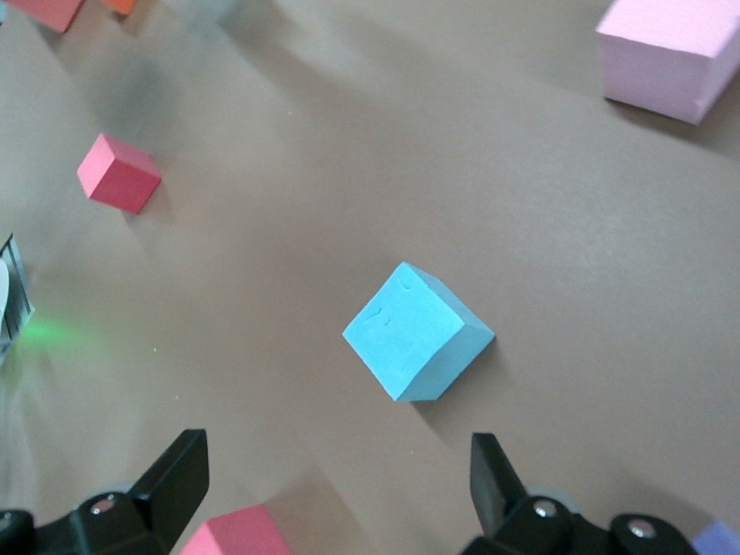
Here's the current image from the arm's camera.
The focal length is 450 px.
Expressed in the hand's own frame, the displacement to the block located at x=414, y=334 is 4 centimeters right, 1 centimeter up and 11 centimeters forward.
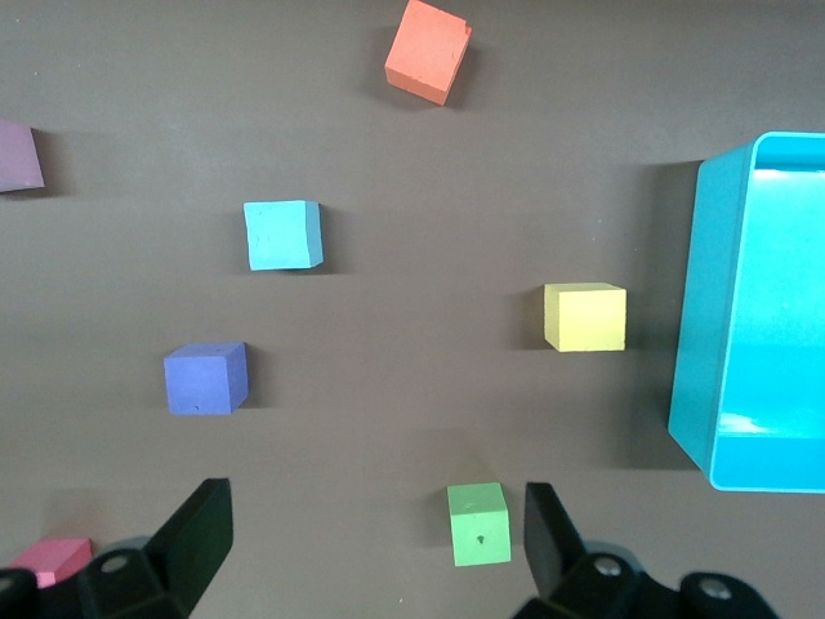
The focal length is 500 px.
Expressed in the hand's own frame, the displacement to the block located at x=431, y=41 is 3 centimeters right, 26 centimeters up and 30 centimeters forward.
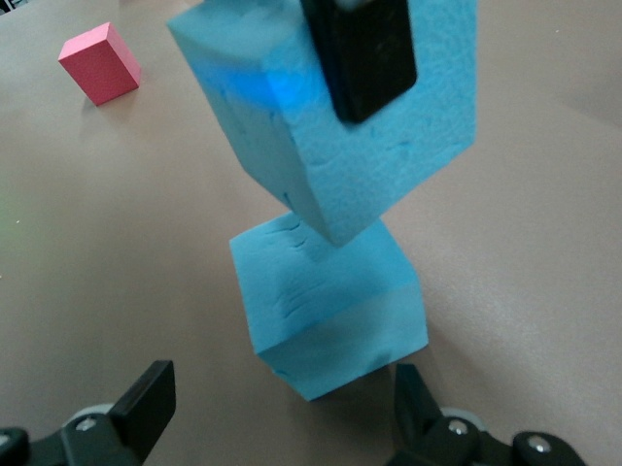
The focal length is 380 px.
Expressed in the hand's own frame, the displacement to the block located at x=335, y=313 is 2 centimeters right, 4 centimeters up and 3 centimeters back.
